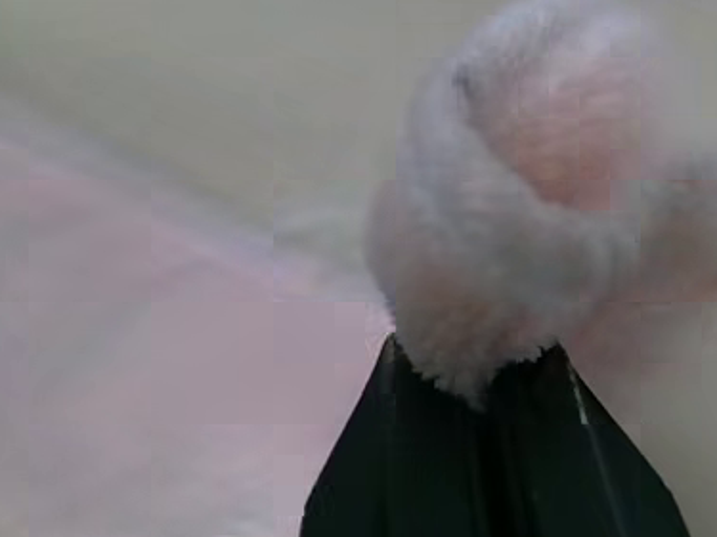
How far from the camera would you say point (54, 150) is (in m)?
0.30

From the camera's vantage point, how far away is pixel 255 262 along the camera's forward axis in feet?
0.85

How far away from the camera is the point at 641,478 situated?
0.210 ft

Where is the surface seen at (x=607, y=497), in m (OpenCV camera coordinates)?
(0.021, 0.019, 0.062)

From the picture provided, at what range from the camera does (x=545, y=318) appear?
0.229ft

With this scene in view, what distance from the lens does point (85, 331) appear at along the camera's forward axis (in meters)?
0.25

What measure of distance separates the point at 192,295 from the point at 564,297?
0.20 m

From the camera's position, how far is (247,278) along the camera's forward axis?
0.841 feet

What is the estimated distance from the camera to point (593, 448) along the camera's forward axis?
0.07 metres

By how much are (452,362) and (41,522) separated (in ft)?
0.60

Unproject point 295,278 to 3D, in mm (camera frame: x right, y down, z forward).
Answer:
(-21, 3, 254)

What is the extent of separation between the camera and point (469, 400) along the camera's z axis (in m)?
0.07

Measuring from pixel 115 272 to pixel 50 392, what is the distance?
0.05m

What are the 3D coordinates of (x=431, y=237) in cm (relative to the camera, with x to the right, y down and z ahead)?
(0.7, -0.3, 7.0)

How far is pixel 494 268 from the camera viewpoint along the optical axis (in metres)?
0.07

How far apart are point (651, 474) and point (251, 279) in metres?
0.20
